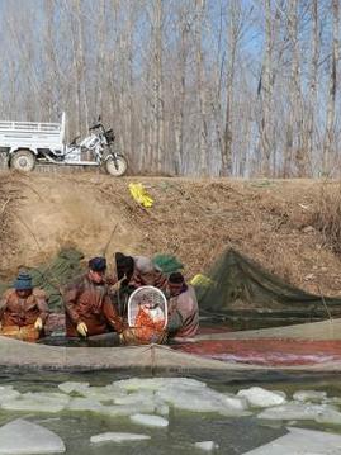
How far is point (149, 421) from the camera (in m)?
6.141
